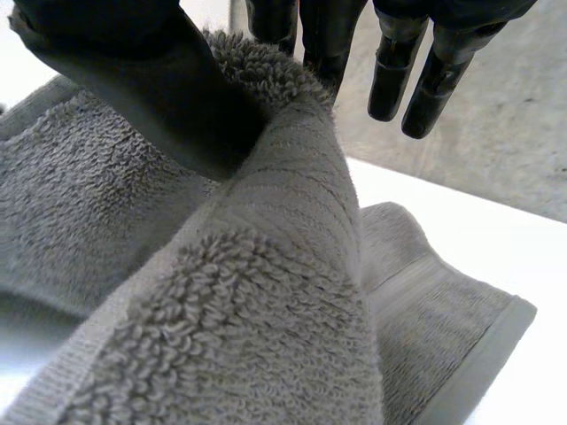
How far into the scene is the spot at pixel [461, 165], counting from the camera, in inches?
24.2 in
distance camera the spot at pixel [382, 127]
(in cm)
70.0 cm
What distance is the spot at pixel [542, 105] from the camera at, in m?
0.519 m
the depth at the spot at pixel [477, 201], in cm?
57.8 cm
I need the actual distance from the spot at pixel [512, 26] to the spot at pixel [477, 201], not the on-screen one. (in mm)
270 mm
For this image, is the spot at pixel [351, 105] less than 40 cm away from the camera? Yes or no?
no
